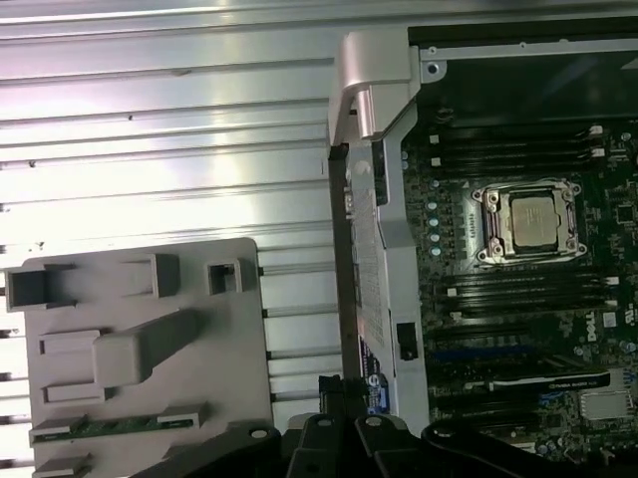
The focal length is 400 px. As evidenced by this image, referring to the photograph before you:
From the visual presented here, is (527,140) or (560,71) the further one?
(527,140)

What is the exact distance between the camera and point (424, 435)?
10.6cm

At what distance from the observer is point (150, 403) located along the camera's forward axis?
358mm

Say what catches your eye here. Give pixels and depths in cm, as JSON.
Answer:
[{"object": "grey holder plate", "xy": [230, 329], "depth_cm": 36.4}]

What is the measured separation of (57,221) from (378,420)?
376mm

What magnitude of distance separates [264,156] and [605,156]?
1.054ft

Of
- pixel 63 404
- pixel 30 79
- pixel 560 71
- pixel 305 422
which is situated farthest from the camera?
pixel 30 79

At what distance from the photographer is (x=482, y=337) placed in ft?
1.17

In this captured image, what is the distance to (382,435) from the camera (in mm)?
106

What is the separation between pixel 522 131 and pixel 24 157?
0.47m

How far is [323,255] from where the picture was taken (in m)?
0.37

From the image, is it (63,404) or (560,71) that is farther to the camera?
(63,404)

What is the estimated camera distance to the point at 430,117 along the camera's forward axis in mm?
332

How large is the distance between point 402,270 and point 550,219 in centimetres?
22.7

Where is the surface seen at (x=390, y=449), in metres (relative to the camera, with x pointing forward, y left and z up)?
(0.096, -0.017, -0.050)

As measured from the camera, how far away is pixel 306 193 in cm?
37.6

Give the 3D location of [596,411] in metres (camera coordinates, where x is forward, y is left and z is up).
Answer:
(0.347, -0.248, -0.150)

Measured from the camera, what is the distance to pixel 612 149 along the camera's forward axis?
0.37m
